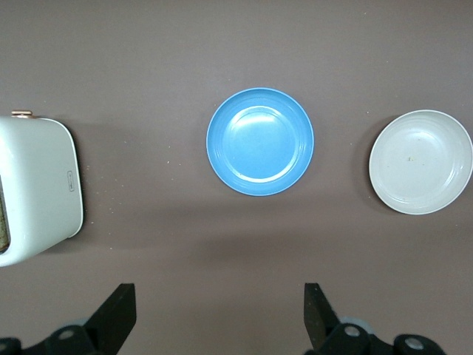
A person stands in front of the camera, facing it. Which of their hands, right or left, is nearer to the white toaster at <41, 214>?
right
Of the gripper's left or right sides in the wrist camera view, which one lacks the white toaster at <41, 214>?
right
